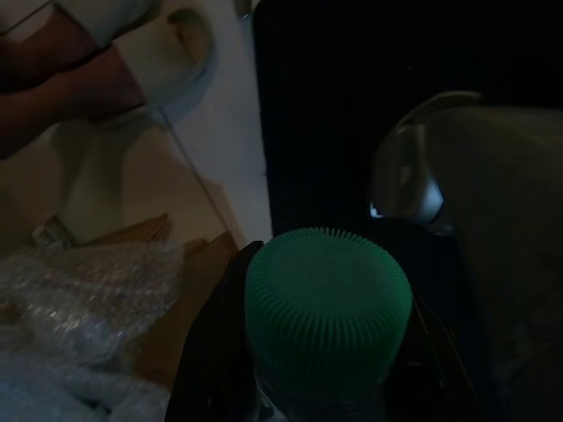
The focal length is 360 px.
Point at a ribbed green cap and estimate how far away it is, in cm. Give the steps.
Position in the image: (329, 301)
Edges: (245, 306), (408, 317)
Apparent size = √((408 − 245)² + (317 − 306)²) = 163 px
Actual size ≈ 3.0 cm
Distance from the camera = focal length × actual size / apparent size = 360 × 3.0 / 163 = 6.6 cm
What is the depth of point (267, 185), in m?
0.64
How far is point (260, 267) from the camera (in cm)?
6.9
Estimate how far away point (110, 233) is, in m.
0.71
